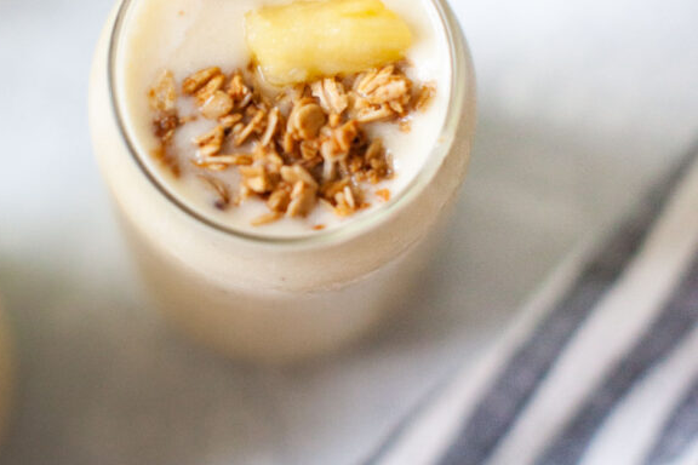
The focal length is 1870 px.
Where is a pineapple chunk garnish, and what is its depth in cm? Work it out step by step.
Pixel: (324, 39)
Endpoints: (246, 44), (411, 32)
Span in pixels = √((411 − 246)² + (44 − 32)²) = 165 px
True span ≈ 3.0 cm
Depth = focal length × true span ÷ span in pixels = 1870 × 3.0 ÷ 165 = 34.0 cm
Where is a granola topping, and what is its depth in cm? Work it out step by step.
Pixel: (287, 137)
Endpoints: (154, 137), (408, 130)
Span in pixels = √((408 − 154)² + (137 − 130)²) = 254 px
True span ≈ 4.7 cm
Depth = focal length × true span ÷ span in pixels = 1870 × 4.7 ÷ 254 = 34.6 cm
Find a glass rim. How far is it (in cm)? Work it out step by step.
Pixel: (364, 218)
Endpoints: (120, 135), (468, 68)
Span in pixels = √((468 − 120)² + (135 − 68)²) = 354 px
True span ≈ 6.4 cm
Depth = focal length × true span ÷ span in pixels = 1870 × 6.4 ÷ 354 = 33.8 cm
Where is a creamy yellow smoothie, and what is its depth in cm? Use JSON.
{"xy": [292, 148], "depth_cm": 34.6}
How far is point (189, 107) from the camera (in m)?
0.348
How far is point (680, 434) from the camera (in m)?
0.406
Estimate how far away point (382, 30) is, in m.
0.343
